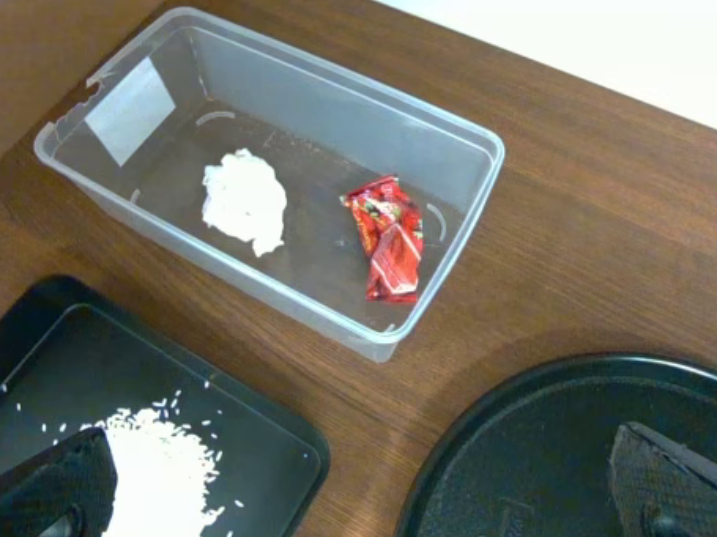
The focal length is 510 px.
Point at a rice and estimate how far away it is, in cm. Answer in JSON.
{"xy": [153, 470], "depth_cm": 36.7}
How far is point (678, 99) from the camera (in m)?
0.509
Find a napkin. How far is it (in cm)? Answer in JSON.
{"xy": [245, 200], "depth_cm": 43.2}
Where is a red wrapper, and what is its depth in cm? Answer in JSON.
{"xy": [386, 237], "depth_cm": 41.8}
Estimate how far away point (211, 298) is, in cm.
43.1
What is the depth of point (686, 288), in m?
0.435
